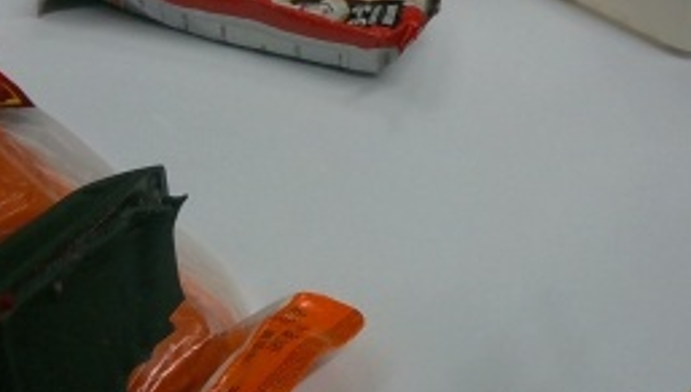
### From the camera, how far is the surface at <485, 355> in meters? No need to be exact.
0.19 m.

### Say the depth of the surface at <291, 224>. (in meters) No need to be exact.
0.22 m.

### Camera-to-surface at <170, 55> range in meters? No need to be exact.
0.30 m.

